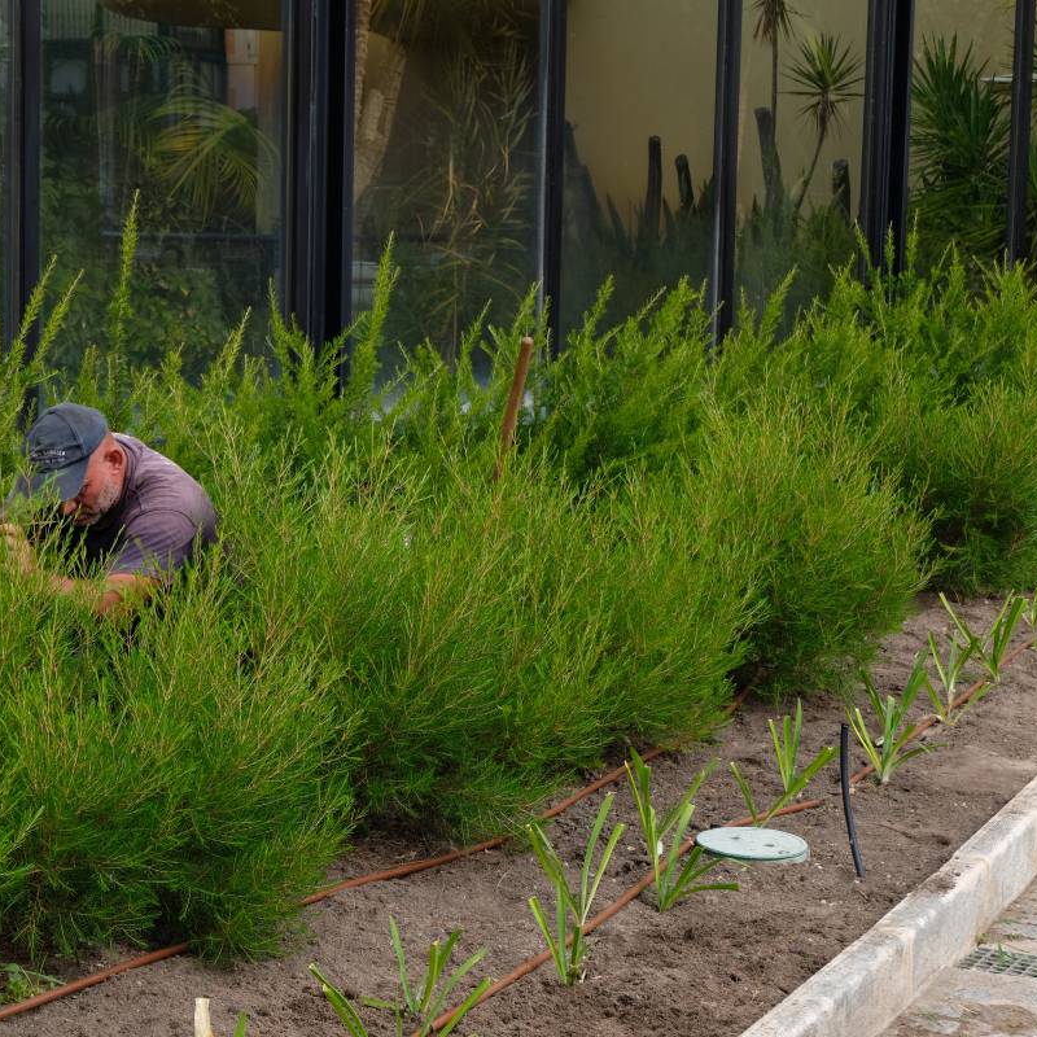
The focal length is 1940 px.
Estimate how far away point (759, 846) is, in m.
5.551
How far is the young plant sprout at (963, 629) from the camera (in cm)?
734.4
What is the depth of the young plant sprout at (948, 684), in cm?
718.0
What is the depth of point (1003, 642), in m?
7.402
